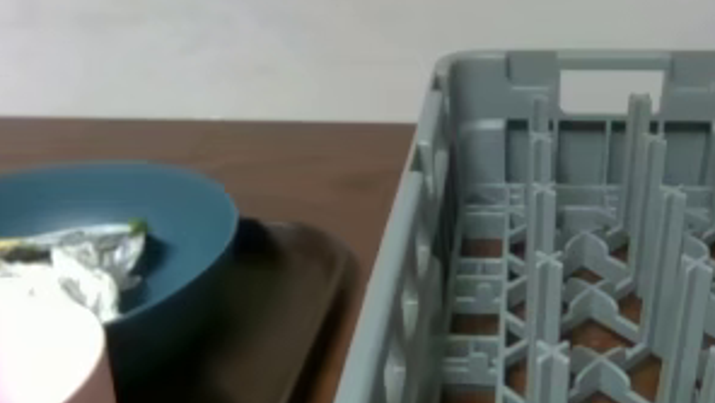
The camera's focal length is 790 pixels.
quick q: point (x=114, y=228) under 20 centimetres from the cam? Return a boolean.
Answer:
False
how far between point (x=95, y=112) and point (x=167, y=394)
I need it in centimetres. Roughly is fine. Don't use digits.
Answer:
Thirty-eight centimetres
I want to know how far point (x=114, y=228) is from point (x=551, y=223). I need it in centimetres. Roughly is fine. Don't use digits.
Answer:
Twenty-four centimetres
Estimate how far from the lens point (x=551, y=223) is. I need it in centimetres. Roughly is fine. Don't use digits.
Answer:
Thirty-two centimetres
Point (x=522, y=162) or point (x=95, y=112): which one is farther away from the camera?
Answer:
Point (x=95, y=112)
